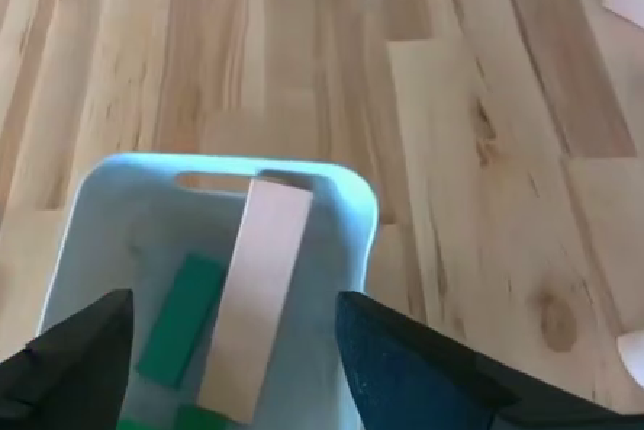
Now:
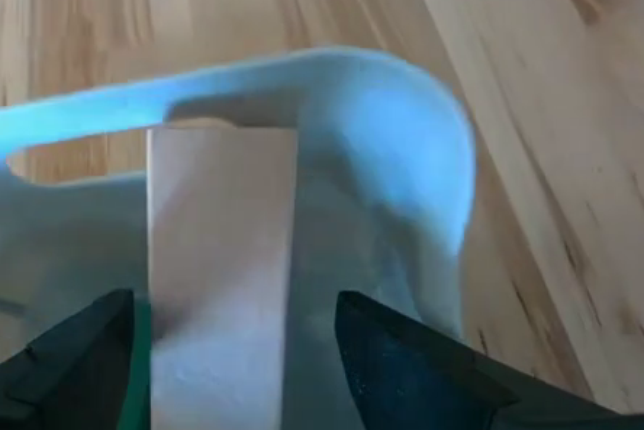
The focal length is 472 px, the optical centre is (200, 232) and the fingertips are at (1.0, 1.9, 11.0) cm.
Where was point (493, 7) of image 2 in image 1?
[436, 143]
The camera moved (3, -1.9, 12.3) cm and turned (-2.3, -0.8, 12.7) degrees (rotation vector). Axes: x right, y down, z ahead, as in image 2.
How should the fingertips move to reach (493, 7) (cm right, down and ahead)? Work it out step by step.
In image 1: (436, 143)
Lens distortion: small
Corrected for the turn = (436, 143) rotated by (2.3, 0.8, -12.7) degrees = (419, 71)
Shift in x = 419 - 493 = -74 px
Pixels from centre = 419 - 200 = 219 px
Depth = (focal length * move right - pixels from centre * move ahead) / shift = (472 * 3 - 219 * 12.3) / (-74) = (1416 - 2693.7) / (-74) = -1277.7 / (-74) = 17.3 cm
Right of the camera ~ 11.0 cm
Down from the camera ~ -8.3 cm
Offset = (right, down, depth) - fingertips = (11.0, -8.3, 17.3) - (1.0, 1.9, 11.0) = (10.0, -10.2, 6.3) cm
Would closing now pinch that exact spot? no
